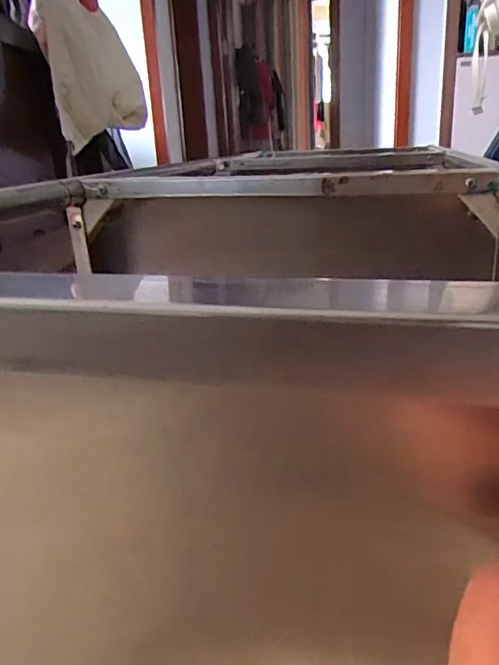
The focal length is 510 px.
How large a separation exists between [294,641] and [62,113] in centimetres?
115.0

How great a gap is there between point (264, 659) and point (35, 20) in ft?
4.230

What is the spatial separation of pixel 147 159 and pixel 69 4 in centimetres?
158.5

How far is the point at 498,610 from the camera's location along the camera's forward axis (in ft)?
0.312

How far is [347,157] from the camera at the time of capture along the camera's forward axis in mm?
750

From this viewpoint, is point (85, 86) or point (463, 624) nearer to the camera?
point (463, 624)

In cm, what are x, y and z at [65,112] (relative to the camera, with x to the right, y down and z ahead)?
(-42.6, -51.3, 119.1)

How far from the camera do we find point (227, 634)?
0.635 m

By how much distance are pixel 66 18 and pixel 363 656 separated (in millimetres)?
1327

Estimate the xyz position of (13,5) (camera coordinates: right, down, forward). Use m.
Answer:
(-0.500, -0.695, 1.083)

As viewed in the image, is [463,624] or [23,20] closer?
[463,624]

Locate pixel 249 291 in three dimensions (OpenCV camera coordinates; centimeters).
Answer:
(0.1, -4.5, 56.1)

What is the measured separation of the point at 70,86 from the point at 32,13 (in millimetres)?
158

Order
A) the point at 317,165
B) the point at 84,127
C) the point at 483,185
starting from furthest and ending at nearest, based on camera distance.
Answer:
1. the point at 84,127
2. the point at 317,165
3. the point at 483,185

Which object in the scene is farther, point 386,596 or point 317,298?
point 386,596

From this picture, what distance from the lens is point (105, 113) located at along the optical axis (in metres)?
1.268

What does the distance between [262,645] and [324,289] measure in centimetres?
43.8

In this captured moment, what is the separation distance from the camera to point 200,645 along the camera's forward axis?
62.3 cm

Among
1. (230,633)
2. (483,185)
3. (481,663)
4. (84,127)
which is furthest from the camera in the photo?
(84,127)

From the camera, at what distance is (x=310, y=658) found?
626mm

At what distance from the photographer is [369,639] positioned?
2.073 feet

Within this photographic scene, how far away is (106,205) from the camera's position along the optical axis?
0.463m

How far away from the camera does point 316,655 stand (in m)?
0.627
